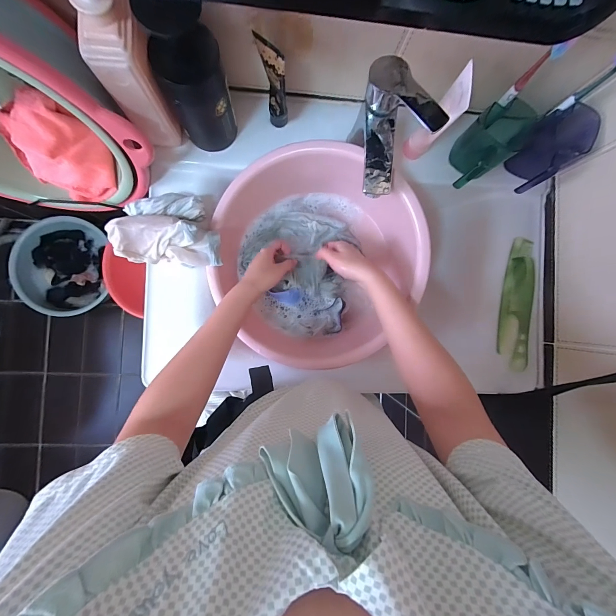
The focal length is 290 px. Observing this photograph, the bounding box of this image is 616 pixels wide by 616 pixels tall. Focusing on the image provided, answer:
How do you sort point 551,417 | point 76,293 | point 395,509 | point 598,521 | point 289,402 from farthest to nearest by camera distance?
point 76,293, point 551,417, point 598,521, point 289,402, point 395,509

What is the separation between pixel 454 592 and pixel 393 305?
29.1cm

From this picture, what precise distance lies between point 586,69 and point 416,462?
0.615 m

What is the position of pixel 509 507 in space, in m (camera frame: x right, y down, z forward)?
(0.144, 0.142, 0.209)

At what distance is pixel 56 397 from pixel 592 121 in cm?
191.0

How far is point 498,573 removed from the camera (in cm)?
16.1

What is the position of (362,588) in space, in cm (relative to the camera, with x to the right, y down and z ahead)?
(2.7, 14.1, 14.7)

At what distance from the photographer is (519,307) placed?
0.544 meters

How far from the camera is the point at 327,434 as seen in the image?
9.51 inches

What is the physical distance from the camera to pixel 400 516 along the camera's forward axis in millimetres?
197

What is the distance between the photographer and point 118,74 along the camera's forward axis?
1.077 ft

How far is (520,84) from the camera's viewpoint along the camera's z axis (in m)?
0.409

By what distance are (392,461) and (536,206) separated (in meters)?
0.573

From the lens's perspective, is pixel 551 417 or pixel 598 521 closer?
pixel 598 521

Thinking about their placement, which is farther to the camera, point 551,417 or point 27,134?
point 551,417

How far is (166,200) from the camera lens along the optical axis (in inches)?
18.01

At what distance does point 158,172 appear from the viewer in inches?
19.10

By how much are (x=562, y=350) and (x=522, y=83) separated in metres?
0.421

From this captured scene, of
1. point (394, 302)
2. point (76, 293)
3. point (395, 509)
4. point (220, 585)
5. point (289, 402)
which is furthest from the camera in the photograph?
point (76, 293)

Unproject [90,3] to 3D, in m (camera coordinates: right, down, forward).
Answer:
(-0.209, -0.293, 0.282)

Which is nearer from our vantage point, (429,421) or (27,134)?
(429,421)

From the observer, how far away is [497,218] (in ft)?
1.809

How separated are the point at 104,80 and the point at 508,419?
0.837 meters
